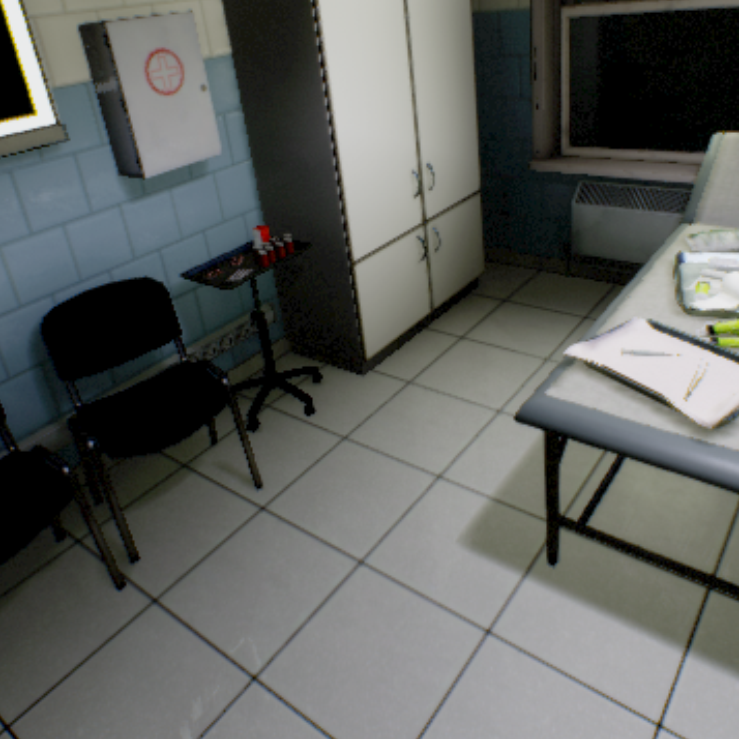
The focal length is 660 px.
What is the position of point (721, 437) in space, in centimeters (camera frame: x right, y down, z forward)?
(86, 15, 163)

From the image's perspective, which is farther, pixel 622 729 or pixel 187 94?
pixel 187 94

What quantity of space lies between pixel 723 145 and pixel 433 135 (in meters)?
1.38

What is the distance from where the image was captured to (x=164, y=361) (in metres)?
3.12

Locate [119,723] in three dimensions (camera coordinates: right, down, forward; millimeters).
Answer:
(-705, 976, 2056)

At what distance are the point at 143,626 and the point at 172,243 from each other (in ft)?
5.10

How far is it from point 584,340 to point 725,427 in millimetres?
538

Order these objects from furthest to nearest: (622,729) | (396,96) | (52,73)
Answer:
(396,96) > (52,73) > (622,729)

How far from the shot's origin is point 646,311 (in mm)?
2182

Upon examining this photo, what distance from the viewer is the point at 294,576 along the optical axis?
2.41m

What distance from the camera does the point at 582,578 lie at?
225cm

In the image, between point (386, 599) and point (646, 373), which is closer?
point (646, 373)

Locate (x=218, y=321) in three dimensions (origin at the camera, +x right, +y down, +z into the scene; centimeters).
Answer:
(-75, -26, 331)

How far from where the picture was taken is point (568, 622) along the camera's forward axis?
2.13 metres

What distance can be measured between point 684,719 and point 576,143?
303 centimetres

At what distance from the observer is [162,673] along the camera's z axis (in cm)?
217

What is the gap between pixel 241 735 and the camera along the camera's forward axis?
6.49 feet

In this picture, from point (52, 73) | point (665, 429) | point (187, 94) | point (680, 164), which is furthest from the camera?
point (680, 164)

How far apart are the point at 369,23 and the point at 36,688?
8.92 feet

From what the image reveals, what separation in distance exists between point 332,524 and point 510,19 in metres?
2.92

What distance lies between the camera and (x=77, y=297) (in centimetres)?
257

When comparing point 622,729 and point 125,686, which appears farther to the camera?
point 125,686

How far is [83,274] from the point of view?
8.83 ft
